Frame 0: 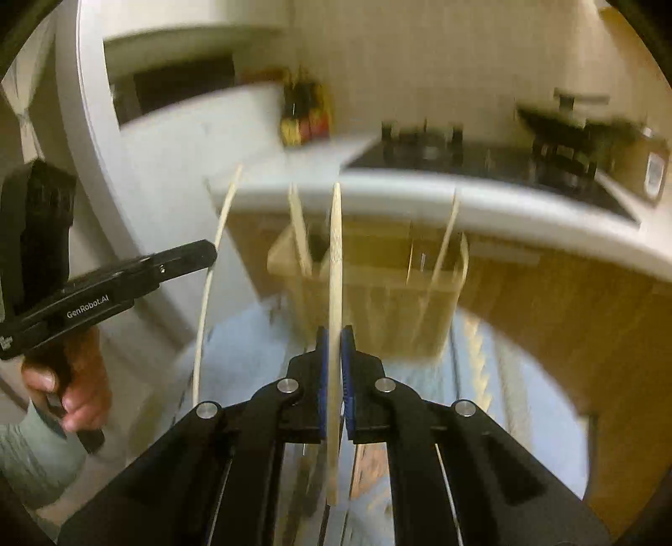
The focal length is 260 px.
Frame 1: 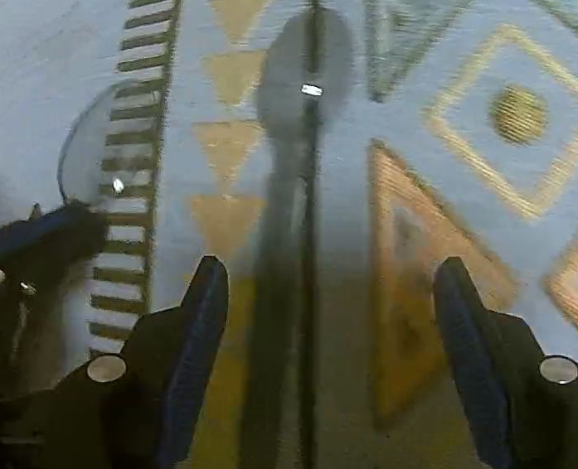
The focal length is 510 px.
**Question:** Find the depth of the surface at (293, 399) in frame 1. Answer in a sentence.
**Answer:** From where the picture was taken, the surface at (293, 399) in frame 1 is about 15.4cm away.

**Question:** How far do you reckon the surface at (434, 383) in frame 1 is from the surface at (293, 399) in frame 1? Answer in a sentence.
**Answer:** The 3D distance between the surface at (434, 383) in frame 1 and the surface at (293, 399) in frame 1 comes to 4.3cm.

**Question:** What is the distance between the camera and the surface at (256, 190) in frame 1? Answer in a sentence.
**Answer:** Along the camera's viewing axis, the surface at (256, 190) in frame 1 is 16.9cm out.

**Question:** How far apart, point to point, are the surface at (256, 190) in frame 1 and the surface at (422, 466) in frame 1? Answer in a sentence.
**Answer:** The estimated distance from the surface at (422, 466) in frame 1 to the surface at (256, 190) in frame 1 is 10.2cm.

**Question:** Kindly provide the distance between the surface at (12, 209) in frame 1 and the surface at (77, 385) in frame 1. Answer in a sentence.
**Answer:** The real-world distance between the surface at (12, 209) in frame 1 and the surface at (77, 385) in frame 1 is approximately 17.4cm.

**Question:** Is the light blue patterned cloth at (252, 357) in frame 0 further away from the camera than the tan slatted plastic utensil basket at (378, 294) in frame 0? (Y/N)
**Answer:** Y

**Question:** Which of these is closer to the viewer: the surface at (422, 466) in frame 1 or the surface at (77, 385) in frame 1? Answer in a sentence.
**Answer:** Between the surface at (77, 385) in frame 1 and the surface at (422, 466) in frame 1, the nearer to the camera turns out to be the surface at (77, 385) in frame 1.

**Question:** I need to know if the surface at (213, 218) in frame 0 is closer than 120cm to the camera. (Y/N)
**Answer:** Y

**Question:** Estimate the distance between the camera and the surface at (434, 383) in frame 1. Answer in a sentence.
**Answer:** In camera coordinates, the surface at (434, 383) in frame 1 has a depth of 13.9cm.

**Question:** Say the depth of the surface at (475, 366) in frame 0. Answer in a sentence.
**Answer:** Along the camera's viewing axis, the surface at (475, 366) in frame 0 is 27.1cm out.

